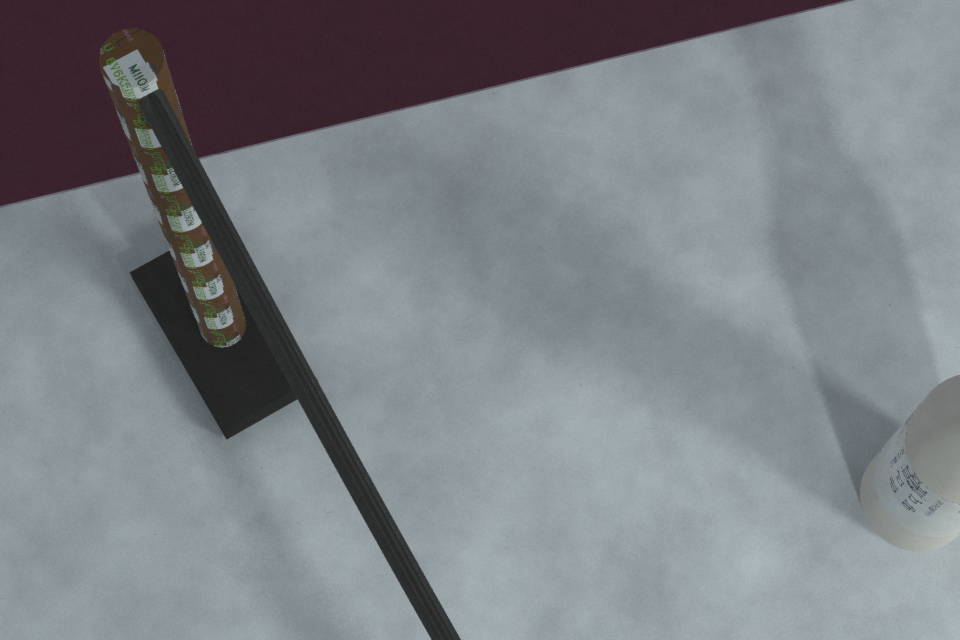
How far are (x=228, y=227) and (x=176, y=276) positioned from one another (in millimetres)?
322

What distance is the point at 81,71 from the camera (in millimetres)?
1594

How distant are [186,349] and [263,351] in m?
0.042

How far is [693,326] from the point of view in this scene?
44.68 inches

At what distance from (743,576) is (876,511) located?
0.256ft

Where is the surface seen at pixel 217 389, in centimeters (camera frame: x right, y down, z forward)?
(-14.1, 3.7, 110.4)

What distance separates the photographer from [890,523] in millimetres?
1072

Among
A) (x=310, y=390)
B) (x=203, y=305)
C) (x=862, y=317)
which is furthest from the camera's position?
(x=862, y=317)

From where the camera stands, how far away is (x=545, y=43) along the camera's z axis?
5.840ft

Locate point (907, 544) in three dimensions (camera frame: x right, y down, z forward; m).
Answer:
(0.226, 0.119, 1.087)

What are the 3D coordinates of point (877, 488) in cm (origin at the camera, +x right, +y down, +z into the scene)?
(20.6, 8.7, 106.5)

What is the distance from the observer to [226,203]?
1.152 meters

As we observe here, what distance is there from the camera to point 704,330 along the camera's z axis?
1134mm

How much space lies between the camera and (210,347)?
1111 mm

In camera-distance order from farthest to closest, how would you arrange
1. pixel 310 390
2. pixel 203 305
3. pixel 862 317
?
pixel 862 317
pixel 203 305
pixel 310 390

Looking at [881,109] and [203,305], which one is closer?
[203,305]

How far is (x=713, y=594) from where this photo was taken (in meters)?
1.090

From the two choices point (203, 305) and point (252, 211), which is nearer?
point (203, 305)

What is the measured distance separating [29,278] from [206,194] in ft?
1.193

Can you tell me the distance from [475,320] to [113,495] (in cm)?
21.8

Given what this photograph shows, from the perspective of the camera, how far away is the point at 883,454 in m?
1.055

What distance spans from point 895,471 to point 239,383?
1.143ft
